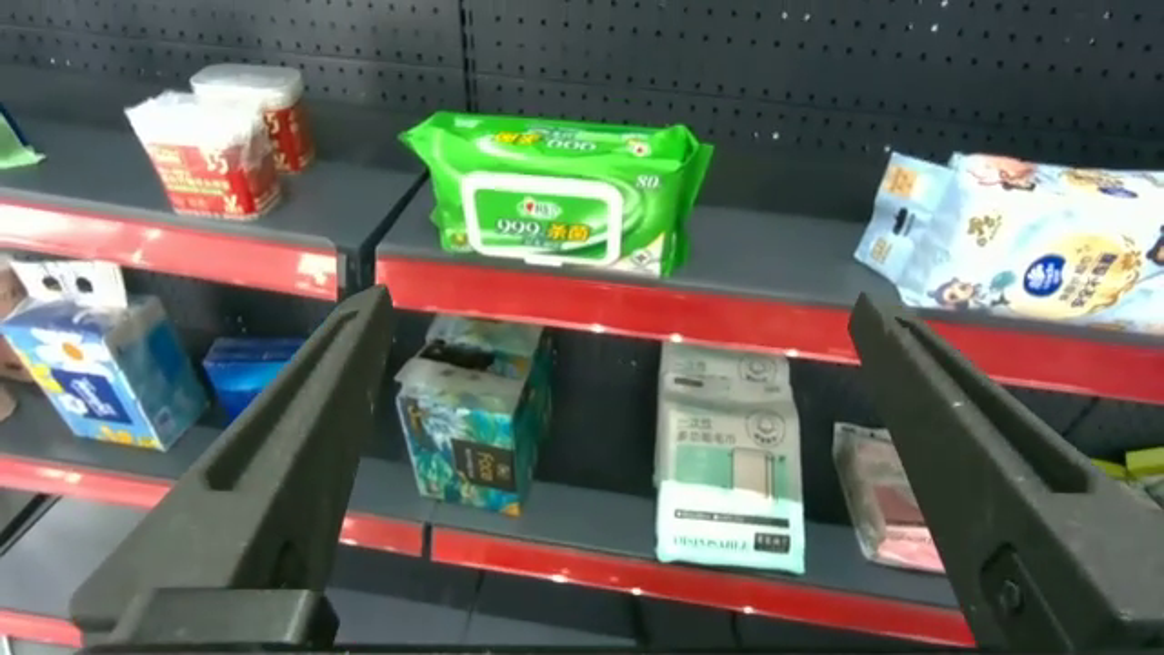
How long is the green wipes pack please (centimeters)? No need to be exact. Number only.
19

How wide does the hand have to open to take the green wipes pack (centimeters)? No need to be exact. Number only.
11

